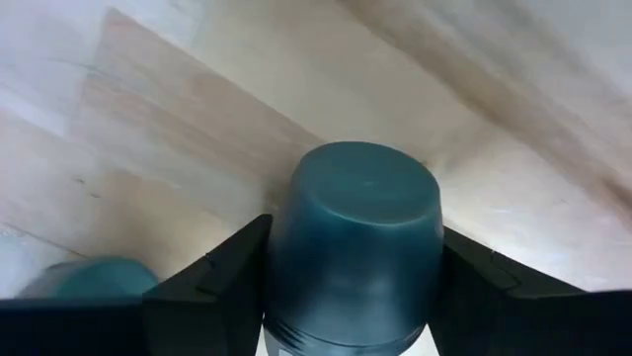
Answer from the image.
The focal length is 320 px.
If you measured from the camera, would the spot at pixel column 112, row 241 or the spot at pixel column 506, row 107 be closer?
the spot at pixel column 506, row 107

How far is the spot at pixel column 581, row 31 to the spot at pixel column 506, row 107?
2.4 cm

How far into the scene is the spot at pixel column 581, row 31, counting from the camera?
8.0 cm

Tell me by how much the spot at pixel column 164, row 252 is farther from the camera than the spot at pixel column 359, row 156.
3.0 cm

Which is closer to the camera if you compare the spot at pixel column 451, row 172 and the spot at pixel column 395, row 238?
the spot at pixel column 395, row 238

